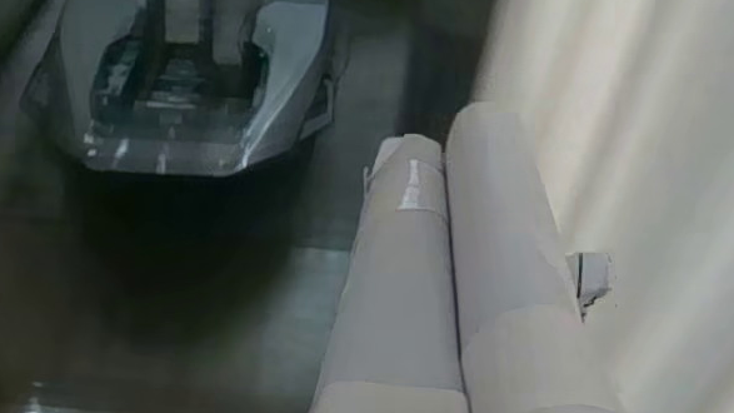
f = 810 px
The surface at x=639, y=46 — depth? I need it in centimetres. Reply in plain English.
The distance from the camera to the surface at x=639, y=46 comes out to 50.5 centimetres.
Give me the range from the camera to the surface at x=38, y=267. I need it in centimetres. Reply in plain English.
Measured from the camera, the surface at x=38, y=267 is 94.9 centimetres away.
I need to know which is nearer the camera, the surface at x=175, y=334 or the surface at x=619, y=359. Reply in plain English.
Of the surface at x=175, y=334 and the surface at x=619, y=359, the shallower in depth is the surface at x=619, y=359.
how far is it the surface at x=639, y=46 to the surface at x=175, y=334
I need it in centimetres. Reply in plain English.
The surface at x=639, y=46 and the surface at x=175, y=334 sit about 70.9 centimetres from each other.
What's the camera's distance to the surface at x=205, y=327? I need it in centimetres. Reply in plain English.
The estimated depth of the surface at x=205, y=327 from the camera is 100.7 centimetres.
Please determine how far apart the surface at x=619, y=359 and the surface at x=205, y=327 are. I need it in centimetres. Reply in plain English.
The surface at x=619, y=359 and the surface at x=205, y=327 sit about 50.4 centimetres from each other.
